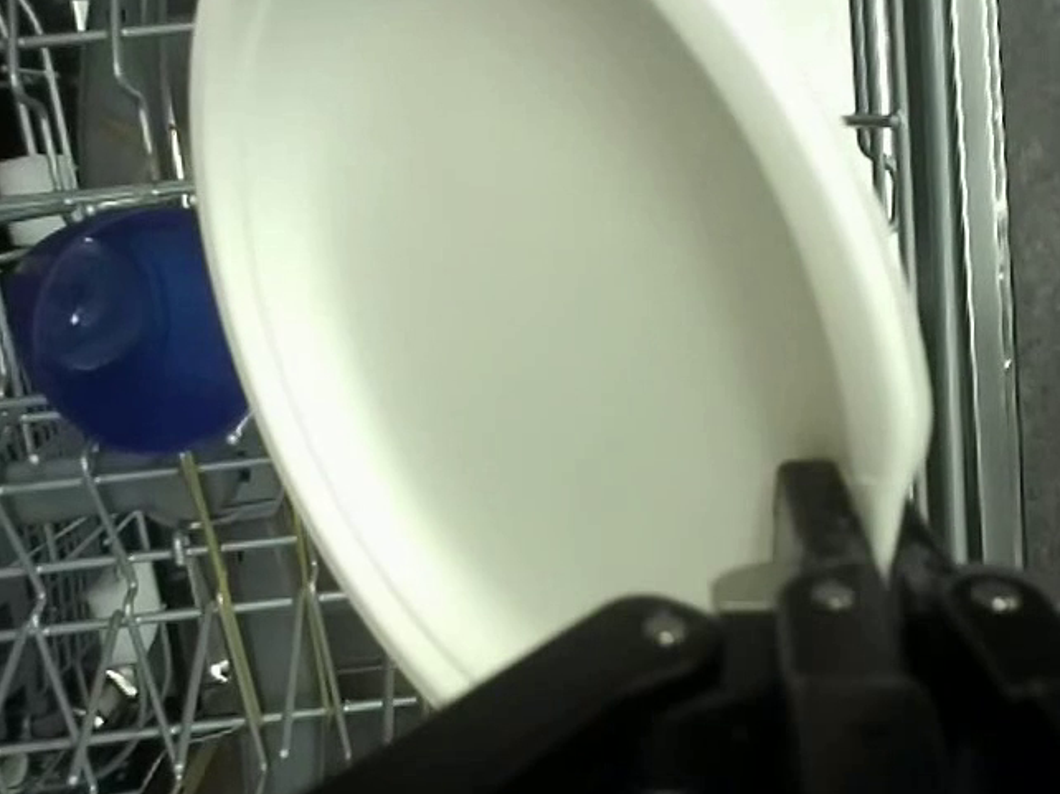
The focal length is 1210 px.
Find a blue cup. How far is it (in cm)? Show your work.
Location: (132, 326)
Opposite edges: (87, 218), (152, 455)
Size in pixels = √((152 − 87)² + (455 − 218)²) = 246 px
Real size ≈ 7.4 cm
Depth = focal length × real size / size in pixels = 1210 × 7.4 / 246 = 36.4 cm
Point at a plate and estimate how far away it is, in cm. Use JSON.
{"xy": [535, 210], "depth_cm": 20.2}
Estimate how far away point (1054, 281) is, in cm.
110.2
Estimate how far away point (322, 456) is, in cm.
25.5
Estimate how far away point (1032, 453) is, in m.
1.135
